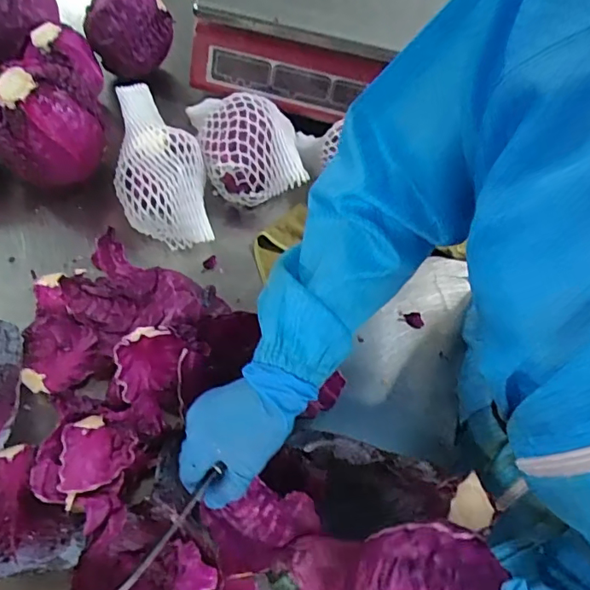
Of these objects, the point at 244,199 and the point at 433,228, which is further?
the point at 244,199

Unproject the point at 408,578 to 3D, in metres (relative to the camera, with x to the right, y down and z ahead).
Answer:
(0.070, 0.176, 0.324)

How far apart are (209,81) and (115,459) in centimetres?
48.8

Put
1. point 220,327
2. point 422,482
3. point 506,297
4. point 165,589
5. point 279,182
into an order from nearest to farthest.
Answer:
point 506,297 → point 165,589 → point 422,482 → point 220,327 → point 279,182

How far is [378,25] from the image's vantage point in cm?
75.8

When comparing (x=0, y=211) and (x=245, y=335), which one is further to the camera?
(x=0, y=211)

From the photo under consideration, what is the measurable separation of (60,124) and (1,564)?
408mm

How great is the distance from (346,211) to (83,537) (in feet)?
1.027

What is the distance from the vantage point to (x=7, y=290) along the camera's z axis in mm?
540

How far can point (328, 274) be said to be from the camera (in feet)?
1.346

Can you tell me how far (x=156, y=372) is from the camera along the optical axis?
469 mm

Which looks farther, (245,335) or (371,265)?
(245,335)

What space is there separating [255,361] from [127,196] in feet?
0.811

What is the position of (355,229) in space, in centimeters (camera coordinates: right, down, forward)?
(4.5, -4.8, 40.5)

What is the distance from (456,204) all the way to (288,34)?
376 millimetres

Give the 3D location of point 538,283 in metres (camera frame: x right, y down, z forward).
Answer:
(0.113, -0.005, 0.255)

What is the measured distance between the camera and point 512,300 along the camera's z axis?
0.891 ft

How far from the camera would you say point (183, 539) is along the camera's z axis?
1.339 feet

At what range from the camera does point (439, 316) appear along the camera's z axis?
56.3 cm

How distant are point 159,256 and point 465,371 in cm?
33.9

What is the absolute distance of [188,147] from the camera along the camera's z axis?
553 mm

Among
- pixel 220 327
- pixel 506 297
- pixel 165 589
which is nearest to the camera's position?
pixel 506 297

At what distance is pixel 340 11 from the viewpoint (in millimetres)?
703
